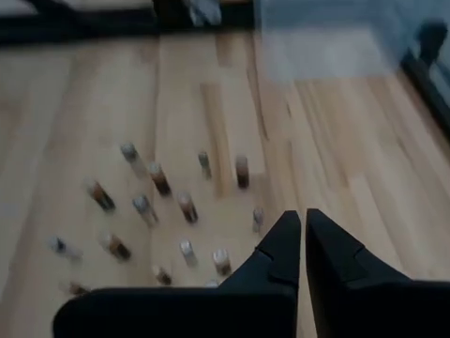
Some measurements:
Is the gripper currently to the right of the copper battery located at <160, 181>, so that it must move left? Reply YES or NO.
YES
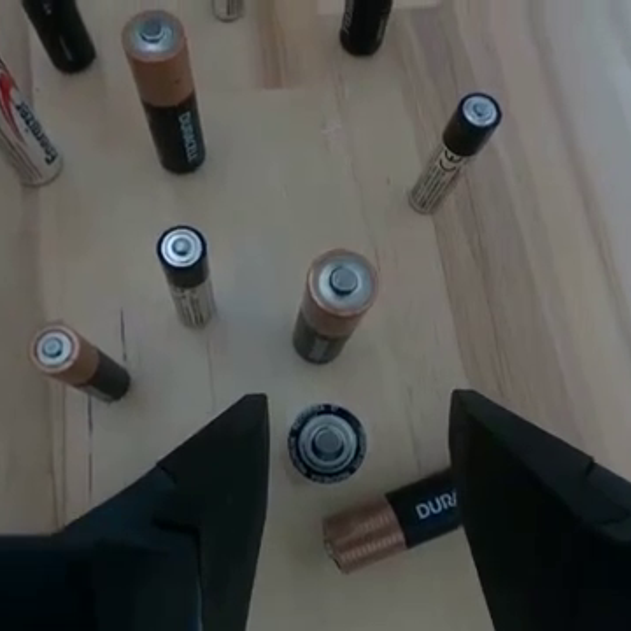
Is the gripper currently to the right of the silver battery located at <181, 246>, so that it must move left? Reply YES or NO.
YES
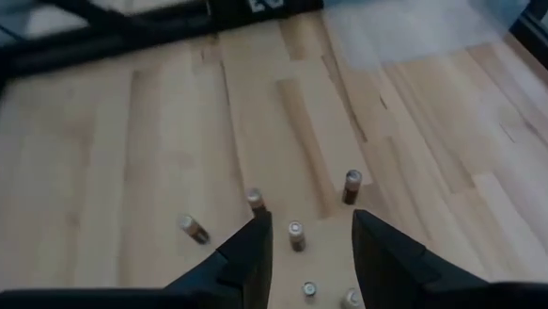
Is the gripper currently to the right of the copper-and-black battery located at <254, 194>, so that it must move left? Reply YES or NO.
YES
